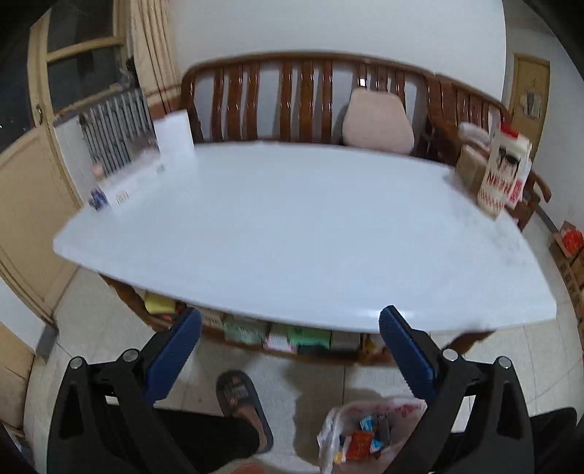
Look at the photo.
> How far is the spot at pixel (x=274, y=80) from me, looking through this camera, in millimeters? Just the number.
1144
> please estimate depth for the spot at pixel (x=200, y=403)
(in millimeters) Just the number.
532
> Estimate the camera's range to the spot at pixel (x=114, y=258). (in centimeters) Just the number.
27.7
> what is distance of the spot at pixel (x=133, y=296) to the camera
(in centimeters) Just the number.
52.1
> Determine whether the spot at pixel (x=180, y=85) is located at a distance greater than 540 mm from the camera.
Yes
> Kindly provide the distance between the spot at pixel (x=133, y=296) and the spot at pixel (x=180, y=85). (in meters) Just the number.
1.400
